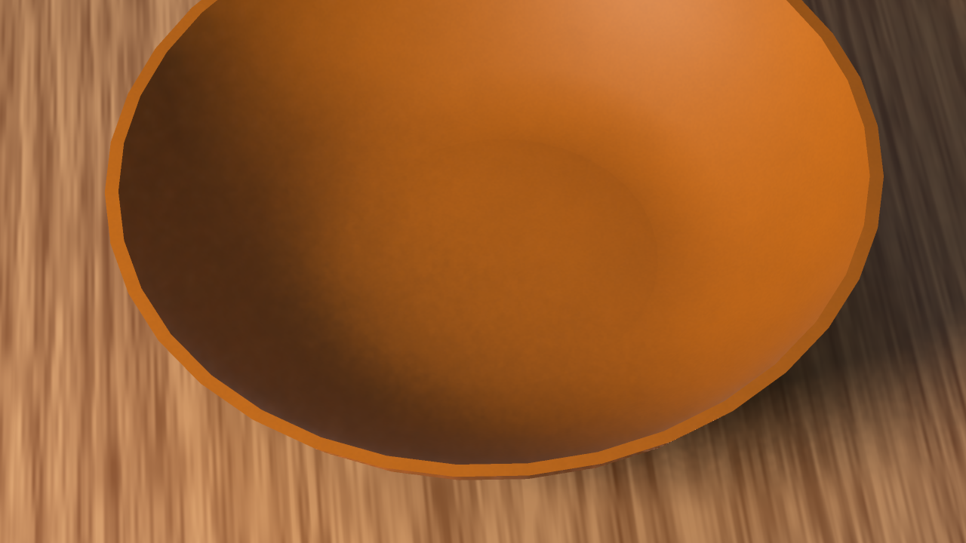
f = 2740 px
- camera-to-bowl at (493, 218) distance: 63.9 cm
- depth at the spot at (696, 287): 62.3 cm
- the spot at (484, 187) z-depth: 64.5 cm
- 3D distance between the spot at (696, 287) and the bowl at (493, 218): 5.1 cm
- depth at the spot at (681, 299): 62.1 cm
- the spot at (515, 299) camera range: 62.3 cm
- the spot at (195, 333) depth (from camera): 59.0 cm
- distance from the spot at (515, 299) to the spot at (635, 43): 7.5 cm
